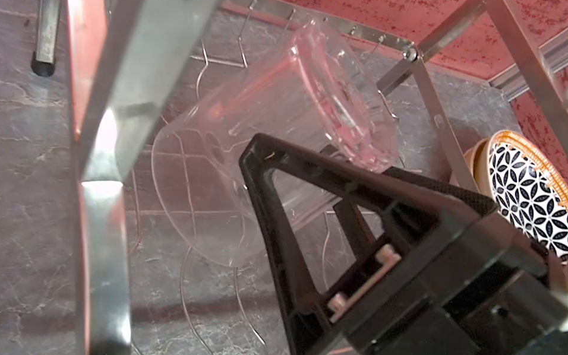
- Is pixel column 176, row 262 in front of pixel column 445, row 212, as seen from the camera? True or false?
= false
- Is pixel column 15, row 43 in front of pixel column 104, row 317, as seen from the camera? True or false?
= false
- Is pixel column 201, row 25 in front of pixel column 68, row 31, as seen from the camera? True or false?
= true
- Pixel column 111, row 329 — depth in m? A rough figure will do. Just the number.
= 0.09
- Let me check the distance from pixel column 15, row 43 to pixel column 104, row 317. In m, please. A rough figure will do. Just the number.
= 0.26
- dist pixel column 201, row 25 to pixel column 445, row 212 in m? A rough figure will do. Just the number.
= 0.08
